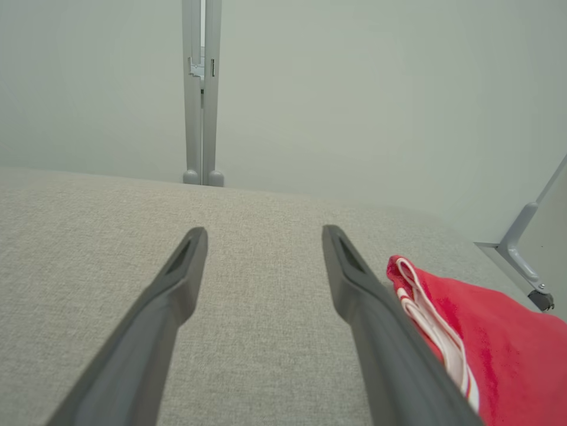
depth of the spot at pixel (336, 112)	654 millimetres
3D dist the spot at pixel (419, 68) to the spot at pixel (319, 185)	326 millimetres
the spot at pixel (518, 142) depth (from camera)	762 millimetres
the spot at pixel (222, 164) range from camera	682 millimetres
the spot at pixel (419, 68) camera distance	630 millimetres
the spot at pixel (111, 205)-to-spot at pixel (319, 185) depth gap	437 millimetres
